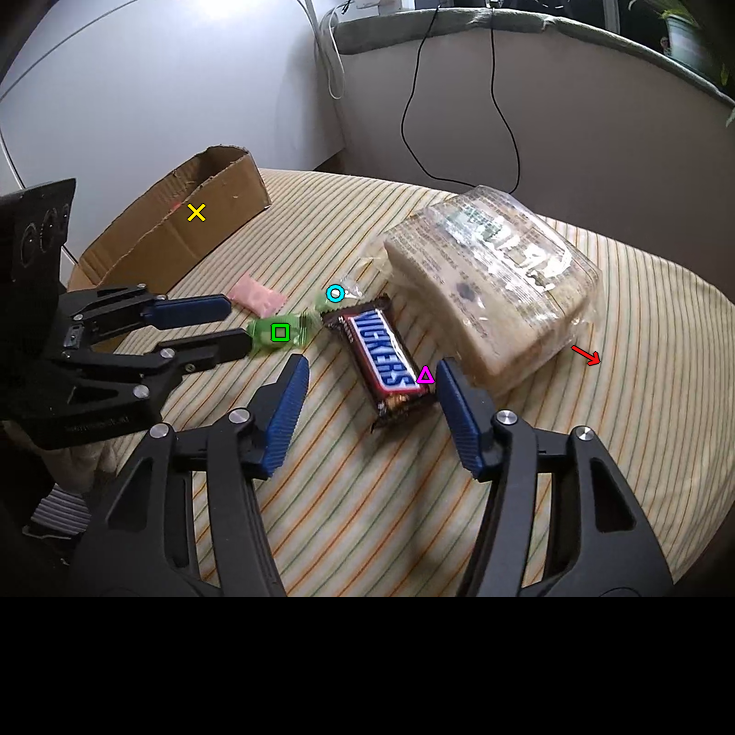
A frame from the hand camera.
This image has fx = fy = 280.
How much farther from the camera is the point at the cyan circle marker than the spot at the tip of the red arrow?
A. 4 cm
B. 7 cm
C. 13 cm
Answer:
B
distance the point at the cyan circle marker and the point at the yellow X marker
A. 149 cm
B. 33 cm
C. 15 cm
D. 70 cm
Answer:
C
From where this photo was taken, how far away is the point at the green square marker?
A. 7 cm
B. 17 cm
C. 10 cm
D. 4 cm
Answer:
B
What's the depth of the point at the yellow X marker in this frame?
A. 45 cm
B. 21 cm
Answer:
B
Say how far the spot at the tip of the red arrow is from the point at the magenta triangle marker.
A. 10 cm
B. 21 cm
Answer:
A
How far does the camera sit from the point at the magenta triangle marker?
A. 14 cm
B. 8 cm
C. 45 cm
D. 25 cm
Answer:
A
